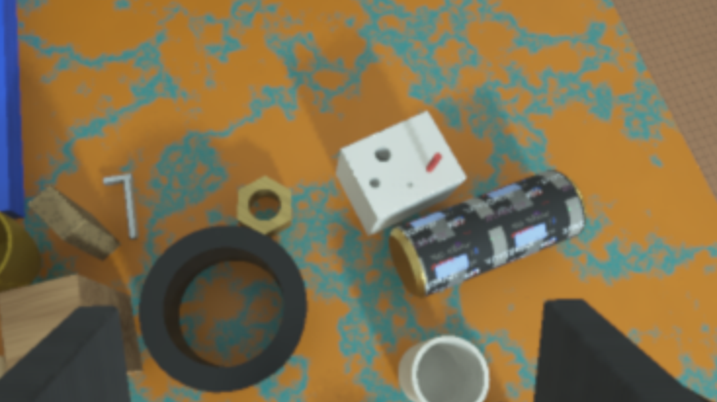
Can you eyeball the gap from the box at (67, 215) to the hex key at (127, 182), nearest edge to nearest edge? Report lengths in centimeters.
0.7
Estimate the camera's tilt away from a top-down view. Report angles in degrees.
19
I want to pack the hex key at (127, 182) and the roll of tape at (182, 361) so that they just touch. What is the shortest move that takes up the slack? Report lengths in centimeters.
3.6
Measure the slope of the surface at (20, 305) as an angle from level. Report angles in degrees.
0
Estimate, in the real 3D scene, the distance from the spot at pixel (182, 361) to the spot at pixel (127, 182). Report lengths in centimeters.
14.9
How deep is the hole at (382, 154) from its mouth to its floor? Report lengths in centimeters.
1.8
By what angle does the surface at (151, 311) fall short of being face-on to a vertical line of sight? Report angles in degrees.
0
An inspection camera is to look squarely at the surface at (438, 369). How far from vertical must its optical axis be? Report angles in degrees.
0
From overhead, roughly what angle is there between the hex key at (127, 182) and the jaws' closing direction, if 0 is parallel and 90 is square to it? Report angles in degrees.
80
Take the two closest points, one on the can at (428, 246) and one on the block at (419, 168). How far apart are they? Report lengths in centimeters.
0.7
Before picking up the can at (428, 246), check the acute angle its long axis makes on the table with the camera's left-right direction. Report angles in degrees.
23
